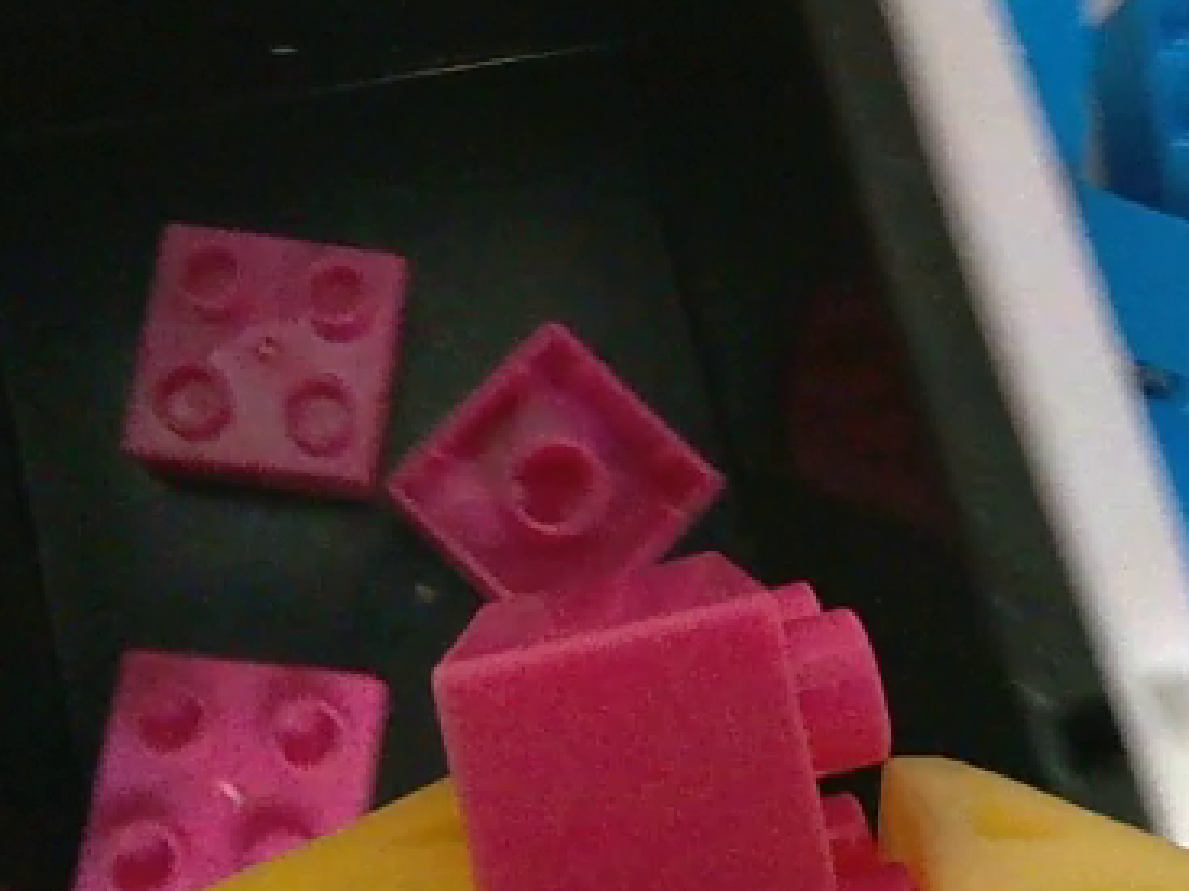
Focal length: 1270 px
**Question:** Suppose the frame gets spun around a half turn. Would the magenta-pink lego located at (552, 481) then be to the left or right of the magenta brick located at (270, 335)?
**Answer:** left

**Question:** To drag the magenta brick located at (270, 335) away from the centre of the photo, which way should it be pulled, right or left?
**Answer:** left

